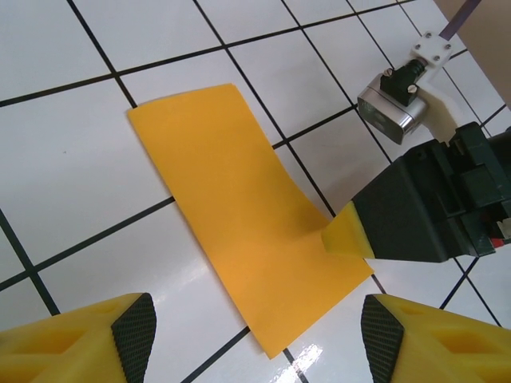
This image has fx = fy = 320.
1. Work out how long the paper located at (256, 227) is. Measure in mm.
around 199mm
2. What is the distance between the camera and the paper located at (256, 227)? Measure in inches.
around 9.2in
